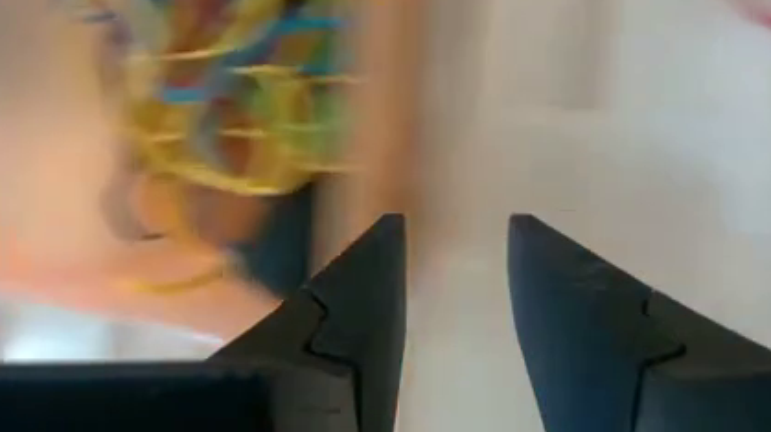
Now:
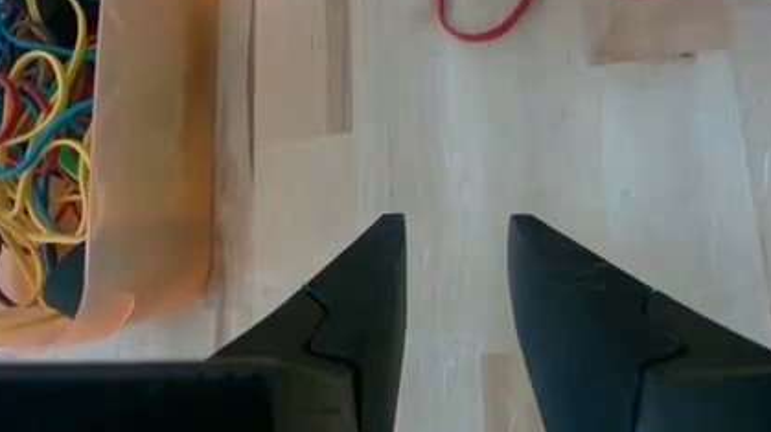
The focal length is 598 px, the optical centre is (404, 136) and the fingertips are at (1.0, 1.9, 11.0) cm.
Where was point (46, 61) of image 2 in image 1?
out of view
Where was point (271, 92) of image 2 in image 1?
[499, 43]
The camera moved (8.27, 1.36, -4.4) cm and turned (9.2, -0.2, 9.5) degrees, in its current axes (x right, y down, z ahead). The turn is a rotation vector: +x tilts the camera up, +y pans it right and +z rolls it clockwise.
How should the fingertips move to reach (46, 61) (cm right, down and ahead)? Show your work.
In image 1: out of view, so can't triangulate
Depth by eye ~ 22.7 cm
Right of the camera = (x - centre x) * depth / focal length = (46 - 404) * 22.7 / 598 = -13.6 cm
Down from the camera = (y - centre y) * depth / focal length = (61 - 136) * 22.7 / 598 = -2.8 cm
From the fingertips = (right, down, depth) - fingertips = (-13.6, -2.8, 22.7) - (1.0, 1.9, 11.0) = (-14.6, -4.7, 11.7) cm
Between the fingers? no
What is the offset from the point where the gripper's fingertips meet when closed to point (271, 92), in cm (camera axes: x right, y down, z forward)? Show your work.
In image 1: (499, 43)
Lens distortion: small
Without the rotation = (499, 43) rotated by (-9.2, 0.2, -9.5) degrees = (491, 125)
Parallax in x = 491 - 271 = 220 px
Pixels from centre = 491 - 404 = 87 px
Depth = (focal length * move right - pixels from centre * move ahead) / parallax = (598 * 8.27 - 87 * (-4.4)) / 220 = (4945.46 - (-382.8)) / 220 = 5328.26 / 220 = 24.2 cm
Right of the camera = (x - centre x) * depth / focal length = (271 - 404) * 24.2 / 598 = -5.4 cm
Down from the camera = (y - centre y) * depth / focal length = (92 - 136) * 24.2 / 598 = -1.8 cm
From the fingertips = (right, down, depth) - fingertips = (-5.4, -1.8, 24.2) - (1.0, 1.9, 11.0) = (-6.4, -3.7, 13.2) cm
Between the fingers? no
